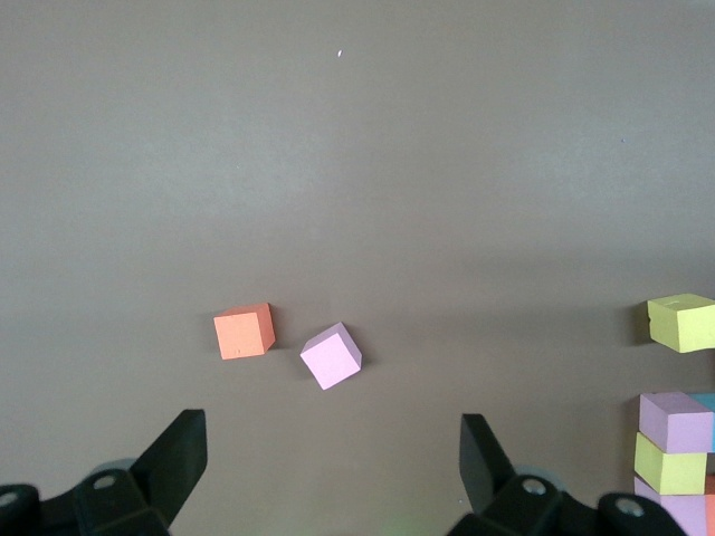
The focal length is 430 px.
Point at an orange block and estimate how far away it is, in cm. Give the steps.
Position in the image: (244, 328)
Opposite edges: (216, 336), (271, 327)
Apparent span = sqrt((271 - 216)^2 + (336 - 327)^2) = 56 px
Real span: about 7.6 cm
Distance = focal length * real span / apparent span = 430 * 7.6 / 56 = 58.4 cm
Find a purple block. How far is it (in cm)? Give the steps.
Position in the image: (331, 354)
Opposite edges: (319, 335), (344, 377)
Apparent span = sqrt((344 - 319)^2 + (377 - 335)^2) = 49 px
Real span: about 6.6 cm
Distance = focal length * real span / apparent span = 430 * 6.6 / 49 = 57.9 cm
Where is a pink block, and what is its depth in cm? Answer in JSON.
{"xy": [686, 508], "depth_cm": 59.8}
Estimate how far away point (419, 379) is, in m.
0.65
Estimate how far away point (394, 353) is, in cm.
64.1
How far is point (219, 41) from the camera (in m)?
0.58
